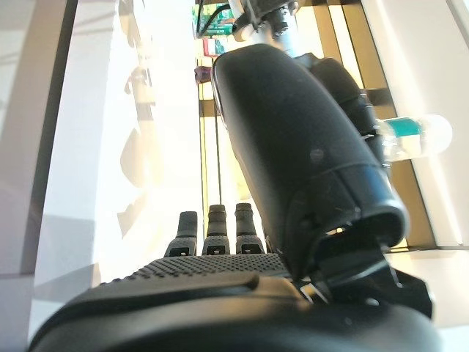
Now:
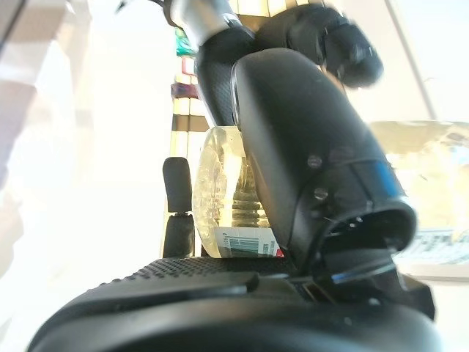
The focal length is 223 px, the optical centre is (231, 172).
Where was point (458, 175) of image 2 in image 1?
out of view
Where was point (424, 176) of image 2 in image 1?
out of view
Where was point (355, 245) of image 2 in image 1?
on the gripper
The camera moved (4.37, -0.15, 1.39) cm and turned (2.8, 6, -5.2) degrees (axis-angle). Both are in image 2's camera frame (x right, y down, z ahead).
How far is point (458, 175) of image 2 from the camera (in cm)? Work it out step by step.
Match in image 1: out of view, so can't triangulate
Depth ≈ 8.4 cm
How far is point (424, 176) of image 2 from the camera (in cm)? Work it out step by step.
Match in image 1: out of view, so can't triangulate
Depth ≈ 8.5 cm
